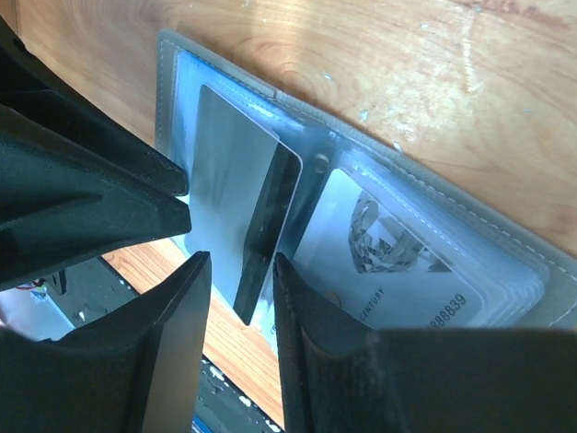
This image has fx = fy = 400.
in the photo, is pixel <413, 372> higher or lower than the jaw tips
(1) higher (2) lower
(2) lower
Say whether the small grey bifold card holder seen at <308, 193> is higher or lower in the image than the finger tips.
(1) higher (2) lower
(1) higher
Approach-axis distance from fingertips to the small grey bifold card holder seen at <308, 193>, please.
0.4 in
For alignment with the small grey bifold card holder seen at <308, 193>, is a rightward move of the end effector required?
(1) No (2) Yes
(2) Yes
